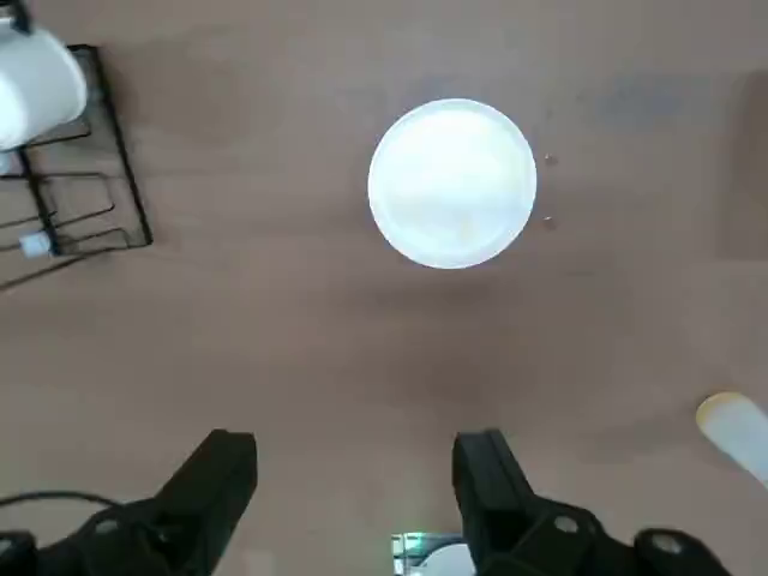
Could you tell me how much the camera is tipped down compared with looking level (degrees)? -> 71
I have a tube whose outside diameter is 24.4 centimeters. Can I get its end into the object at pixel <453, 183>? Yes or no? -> no
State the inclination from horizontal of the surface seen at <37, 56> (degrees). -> 81
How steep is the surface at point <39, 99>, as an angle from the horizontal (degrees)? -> 83
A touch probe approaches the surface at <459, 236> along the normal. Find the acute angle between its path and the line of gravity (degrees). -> 9
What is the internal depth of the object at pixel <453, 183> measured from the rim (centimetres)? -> 1.4
